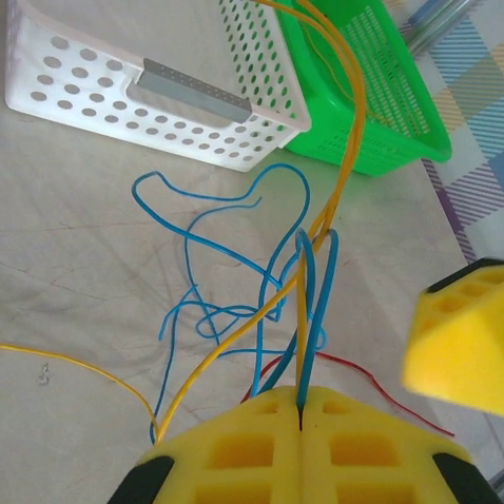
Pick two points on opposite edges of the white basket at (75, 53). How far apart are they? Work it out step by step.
Real size ≈ 21.2 cm
Edges: (6, 85), (297, 85)
Apparent size = 297 − 6 = 291 px
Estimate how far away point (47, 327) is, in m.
0.224
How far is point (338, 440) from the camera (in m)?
0.071
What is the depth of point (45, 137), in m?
0.272
